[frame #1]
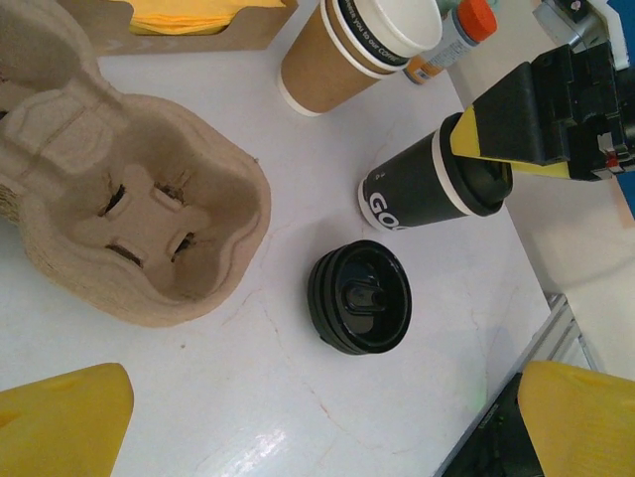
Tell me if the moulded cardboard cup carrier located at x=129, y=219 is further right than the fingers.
No.
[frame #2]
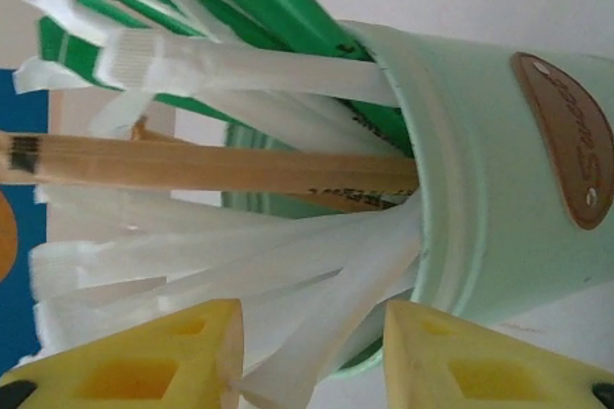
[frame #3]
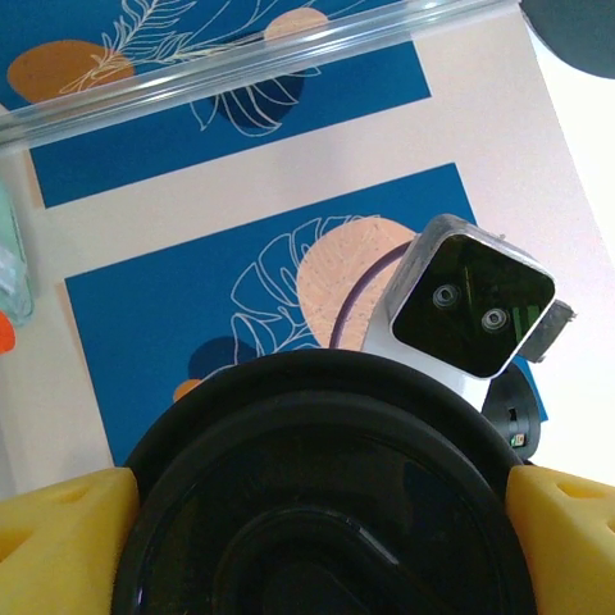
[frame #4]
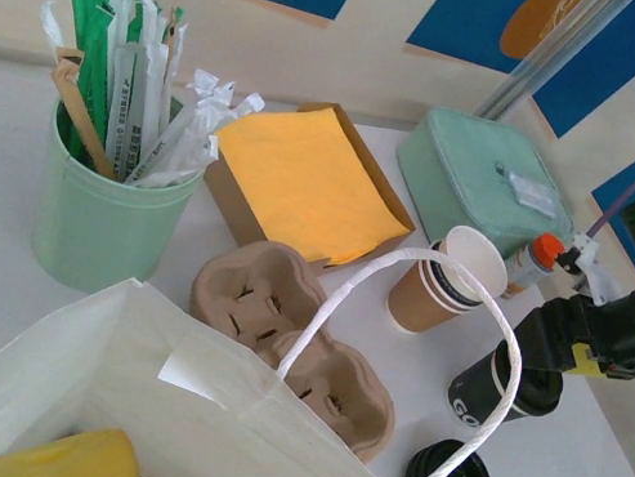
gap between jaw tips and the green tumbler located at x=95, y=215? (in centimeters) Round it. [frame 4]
34 centimeters from the fingertips.
